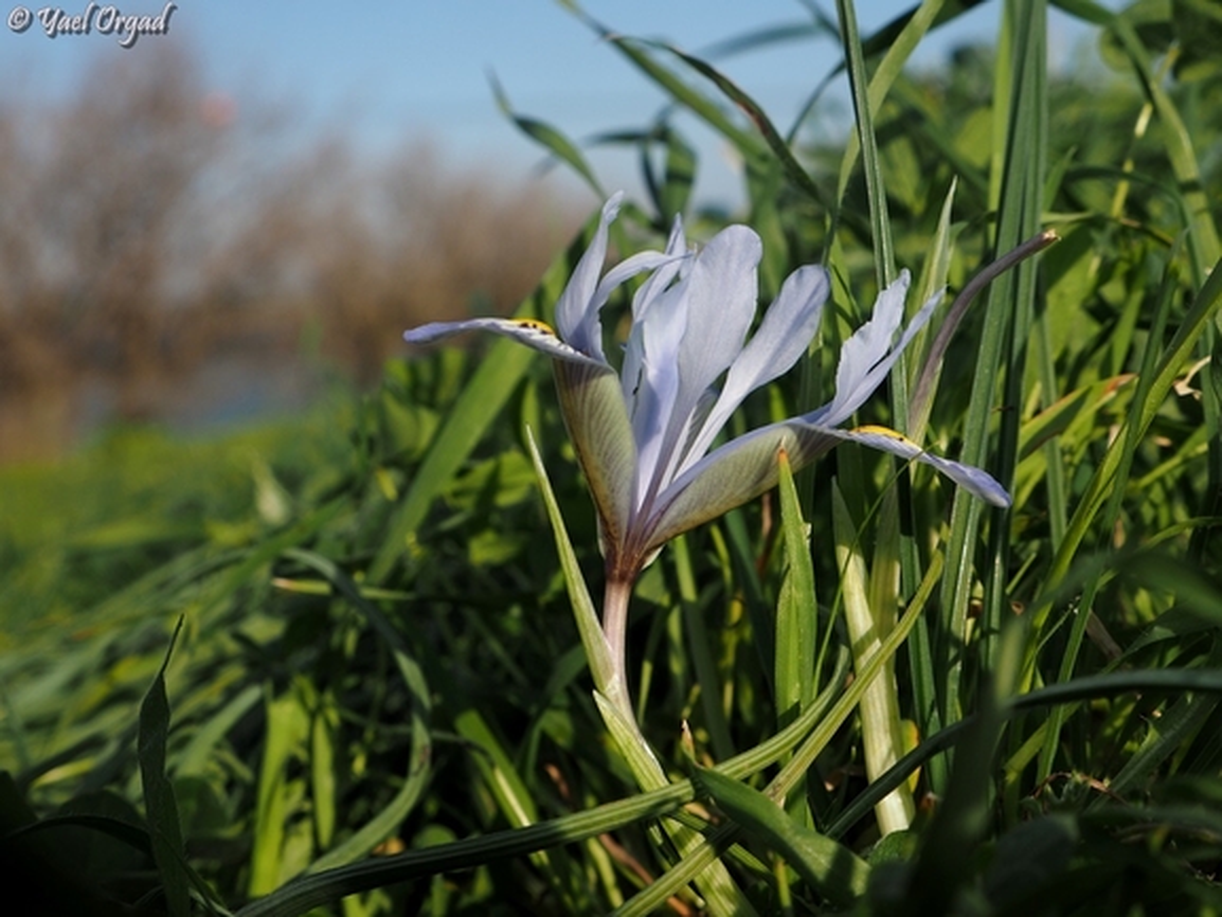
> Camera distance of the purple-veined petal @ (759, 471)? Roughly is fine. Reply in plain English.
Close to 20 cm.
